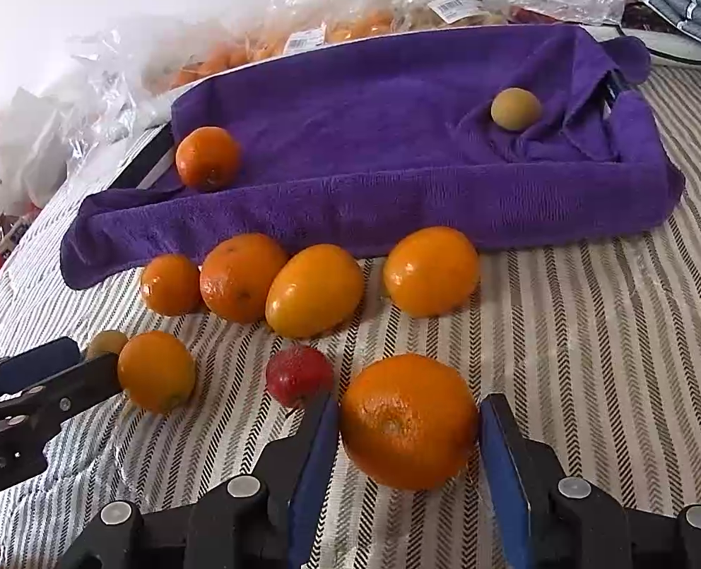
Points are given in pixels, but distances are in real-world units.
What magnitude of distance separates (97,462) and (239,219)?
13.3 centimetres

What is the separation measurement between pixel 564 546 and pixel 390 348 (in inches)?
4.22

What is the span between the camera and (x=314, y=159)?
10.37 inches

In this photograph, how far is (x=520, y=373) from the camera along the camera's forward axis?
0.138m

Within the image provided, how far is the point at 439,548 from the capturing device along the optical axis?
107 mm

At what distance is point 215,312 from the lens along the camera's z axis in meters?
0.186

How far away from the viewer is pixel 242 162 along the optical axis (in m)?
0.290

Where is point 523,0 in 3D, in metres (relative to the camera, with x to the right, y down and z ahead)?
(0.135, -0.241, 0.287)

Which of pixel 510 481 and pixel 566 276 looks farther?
pixel 566 276

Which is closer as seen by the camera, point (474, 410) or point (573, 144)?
point (474, 410)

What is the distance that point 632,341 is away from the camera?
0.429 ft

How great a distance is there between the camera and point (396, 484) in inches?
4.43

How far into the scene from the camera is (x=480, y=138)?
220 millimetres

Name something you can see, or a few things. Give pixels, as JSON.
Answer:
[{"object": "purple towel", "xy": [372, 166]}]

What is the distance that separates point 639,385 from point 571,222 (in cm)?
7.0

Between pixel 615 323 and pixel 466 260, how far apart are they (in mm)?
61

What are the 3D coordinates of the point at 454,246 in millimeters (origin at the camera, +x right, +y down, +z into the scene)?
(37, -14, 153)

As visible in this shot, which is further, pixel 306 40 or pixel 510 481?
pixel 306 40
